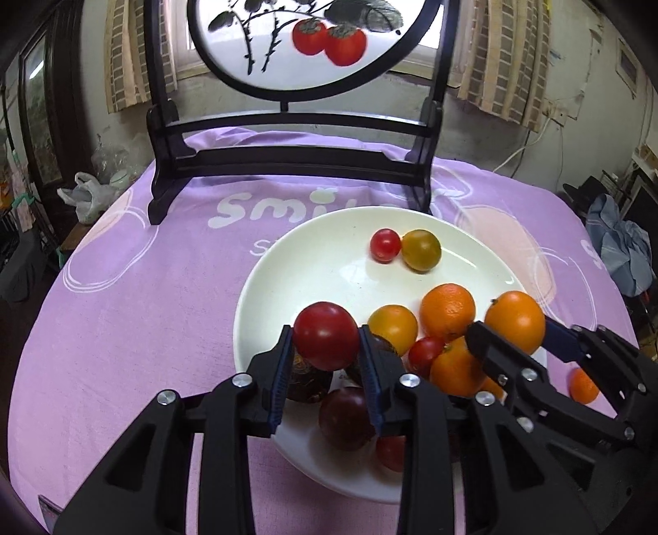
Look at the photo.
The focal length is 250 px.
Express, in the camera's frame, the shift needed to bring the white plate near (313, 272) to the location of the dark wooden stand near (288, 157): left/right, up/down, forward/back.
3.6 centimeters to the left / 14.3 centimeters up / 7.1 centimeters forward.
In this photo, which way must the dark wooden stand near (288, 157) travel vertically to reach the red tomato near (325, 333): up or down?
Down.
The gripper's maximum opening is 4 centimeters. Is the red tomato near (325, 333) narrow enough to go between the fingers?
Yes.
